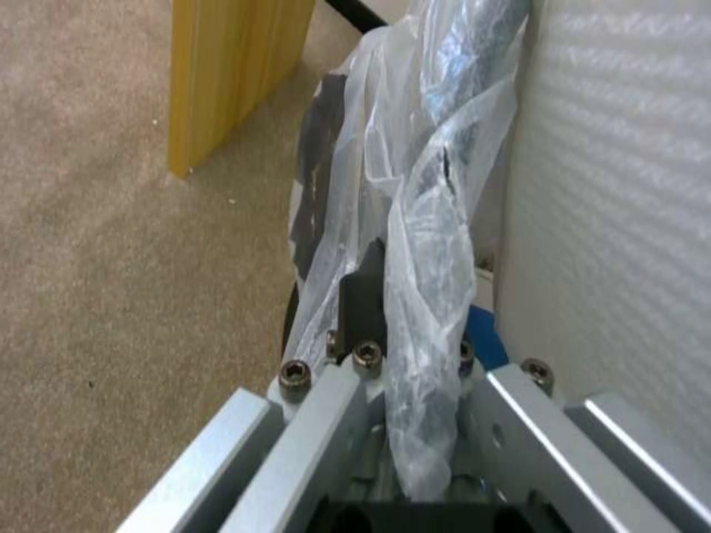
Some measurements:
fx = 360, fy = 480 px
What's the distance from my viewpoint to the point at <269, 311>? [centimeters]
Approx. 46.0 centimeters

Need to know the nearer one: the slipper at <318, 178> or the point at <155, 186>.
The slipper at <318, 178>

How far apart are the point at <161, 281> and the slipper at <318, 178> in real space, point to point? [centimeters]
Approx. 33.4 centimeters

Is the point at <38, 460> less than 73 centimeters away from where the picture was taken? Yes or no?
Yes

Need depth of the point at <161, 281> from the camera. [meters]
Approx. 0.428 meters

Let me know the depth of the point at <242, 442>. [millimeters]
Approx. 72 millimeters

